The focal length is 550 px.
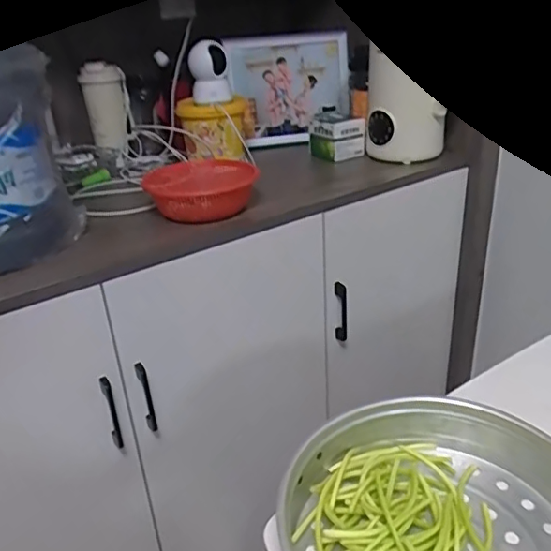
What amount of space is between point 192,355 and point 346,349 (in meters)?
0.34

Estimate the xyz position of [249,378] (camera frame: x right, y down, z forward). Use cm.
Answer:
(-4.5, 17.7, 95.1)

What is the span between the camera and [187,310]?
0.82 meters

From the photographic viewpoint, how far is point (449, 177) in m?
1.06

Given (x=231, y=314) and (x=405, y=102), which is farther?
(x=405, y=102)

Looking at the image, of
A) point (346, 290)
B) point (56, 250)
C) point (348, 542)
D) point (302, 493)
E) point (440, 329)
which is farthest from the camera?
point (440, 329)

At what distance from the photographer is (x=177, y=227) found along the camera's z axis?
844 mm

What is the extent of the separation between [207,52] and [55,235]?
0.47m

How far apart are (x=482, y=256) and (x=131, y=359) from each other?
2.612 ft

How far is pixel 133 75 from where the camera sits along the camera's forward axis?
1182 mm

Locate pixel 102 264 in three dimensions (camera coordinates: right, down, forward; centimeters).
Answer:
(-22.6, -1.4, 71.8)

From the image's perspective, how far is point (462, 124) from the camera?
41.87 inches

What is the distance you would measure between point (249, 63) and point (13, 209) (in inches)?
27.20

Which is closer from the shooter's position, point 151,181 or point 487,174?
point 151,181

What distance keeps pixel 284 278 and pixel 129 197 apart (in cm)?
30.8

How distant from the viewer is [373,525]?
46.7 centimetres

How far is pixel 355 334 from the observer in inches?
42.31

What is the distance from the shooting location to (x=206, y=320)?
2.772 ft

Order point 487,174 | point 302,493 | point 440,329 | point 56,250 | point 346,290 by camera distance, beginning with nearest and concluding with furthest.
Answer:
point 302,493 < point 56,250 < point 346,290 < point 487,174 < point 440,329

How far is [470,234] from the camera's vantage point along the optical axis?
45.88 inches

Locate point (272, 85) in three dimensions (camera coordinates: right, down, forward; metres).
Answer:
(-0.007, -0.423, 1.226)

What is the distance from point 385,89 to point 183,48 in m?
0.43

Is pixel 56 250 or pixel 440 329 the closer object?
pixel 56 250
